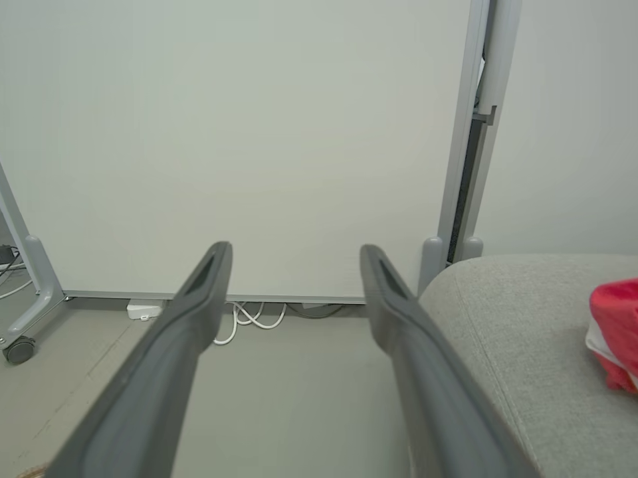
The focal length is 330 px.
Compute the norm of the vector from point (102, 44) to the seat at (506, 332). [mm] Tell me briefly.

Somewhere around 763 millimetres.

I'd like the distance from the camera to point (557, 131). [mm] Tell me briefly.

Somewhere near 601 millimetres.

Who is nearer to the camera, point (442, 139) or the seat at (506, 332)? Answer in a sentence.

That would be the seat at (506, 332).

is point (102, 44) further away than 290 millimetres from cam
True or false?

True.

